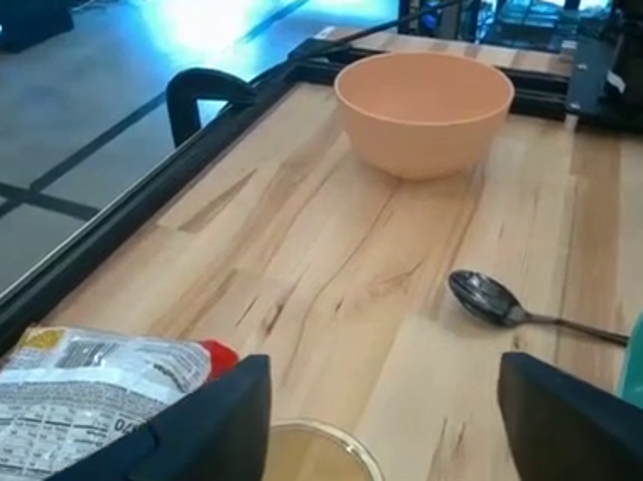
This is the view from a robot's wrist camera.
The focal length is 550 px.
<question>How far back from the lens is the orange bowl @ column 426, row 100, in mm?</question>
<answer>523 mm</answer>
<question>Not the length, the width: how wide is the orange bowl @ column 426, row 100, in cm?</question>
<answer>13 cm</answer>
